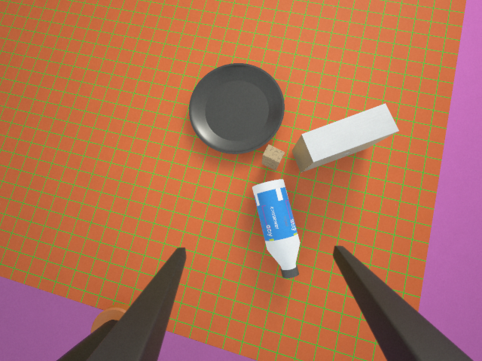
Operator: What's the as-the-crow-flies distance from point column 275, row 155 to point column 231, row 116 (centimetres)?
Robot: around 14.8 cm
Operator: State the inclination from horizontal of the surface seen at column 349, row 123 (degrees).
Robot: around 0 deg
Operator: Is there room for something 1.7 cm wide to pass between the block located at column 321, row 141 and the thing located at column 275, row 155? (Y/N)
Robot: Y
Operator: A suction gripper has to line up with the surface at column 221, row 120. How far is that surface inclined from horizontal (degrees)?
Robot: around 0 deg
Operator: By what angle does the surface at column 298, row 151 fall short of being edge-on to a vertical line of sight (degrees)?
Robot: around 0 deg
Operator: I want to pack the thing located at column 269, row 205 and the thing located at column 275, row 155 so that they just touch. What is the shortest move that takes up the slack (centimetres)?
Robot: around 2.4 cm
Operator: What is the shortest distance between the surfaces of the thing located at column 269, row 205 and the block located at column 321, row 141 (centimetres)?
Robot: around 4.2 cm
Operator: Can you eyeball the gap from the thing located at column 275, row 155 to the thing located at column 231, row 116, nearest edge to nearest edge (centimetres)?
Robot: around 1.6 cm
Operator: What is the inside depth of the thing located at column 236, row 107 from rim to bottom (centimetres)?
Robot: around 1.4 cm
